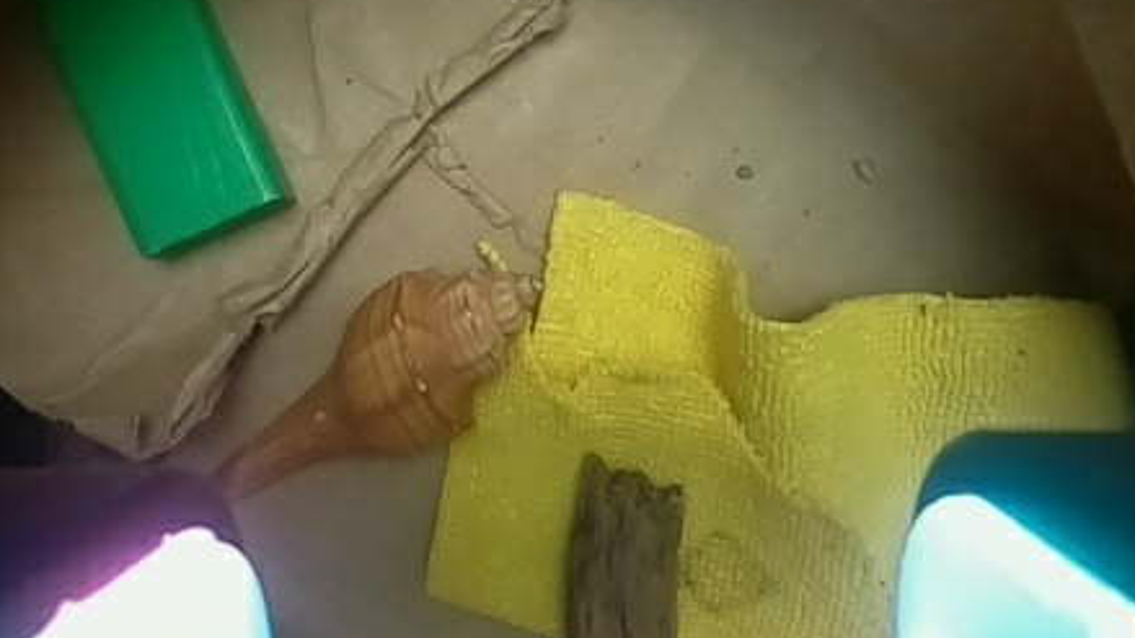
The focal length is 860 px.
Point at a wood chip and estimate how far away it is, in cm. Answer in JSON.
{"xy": [619, 605], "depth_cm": 16.4}
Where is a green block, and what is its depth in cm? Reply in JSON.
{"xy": [156, 89], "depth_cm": 16.0}
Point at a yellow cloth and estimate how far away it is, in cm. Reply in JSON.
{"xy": [782, 417], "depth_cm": 16.1}
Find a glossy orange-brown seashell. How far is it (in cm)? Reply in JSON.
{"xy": [396, 368], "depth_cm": 15.7}
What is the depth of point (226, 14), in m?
0.174
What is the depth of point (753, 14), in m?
0.183
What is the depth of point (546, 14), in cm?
17.5
